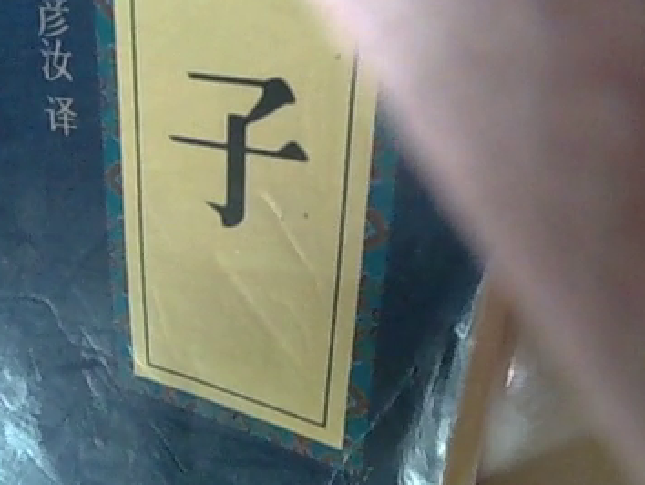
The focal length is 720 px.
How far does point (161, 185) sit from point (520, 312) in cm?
4.2

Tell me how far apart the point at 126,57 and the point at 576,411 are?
0.065 metres

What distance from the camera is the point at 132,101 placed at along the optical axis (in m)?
0.080

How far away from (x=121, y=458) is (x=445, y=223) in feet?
0.201

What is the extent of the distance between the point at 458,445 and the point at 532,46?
0.043 meters

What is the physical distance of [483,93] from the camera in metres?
0.070

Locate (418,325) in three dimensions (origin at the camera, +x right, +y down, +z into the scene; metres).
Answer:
(0.010, 0.009, 0.075)

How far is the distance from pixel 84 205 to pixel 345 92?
3.8cm

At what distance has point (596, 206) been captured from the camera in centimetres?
7.1

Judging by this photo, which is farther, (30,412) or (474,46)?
(30,412)

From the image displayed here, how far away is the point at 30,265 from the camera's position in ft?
0.314

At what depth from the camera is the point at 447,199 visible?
0.230ft

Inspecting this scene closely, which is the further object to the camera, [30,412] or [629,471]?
[30,412]

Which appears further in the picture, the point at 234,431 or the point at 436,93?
the point at 234,431

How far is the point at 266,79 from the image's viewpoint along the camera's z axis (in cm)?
7.3

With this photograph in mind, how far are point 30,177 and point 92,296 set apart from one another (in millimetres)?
17

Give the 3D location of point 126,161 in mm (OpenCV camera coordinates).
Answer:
(-23, -9, 83)

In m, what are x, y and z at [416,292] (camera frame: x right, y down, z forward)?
(0.009, 0.005, 0.074)

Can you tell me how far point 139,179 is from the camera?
8.3cm

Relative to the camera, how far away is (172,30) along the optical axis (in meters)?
0.075

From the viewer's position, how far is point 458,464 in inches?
3.21
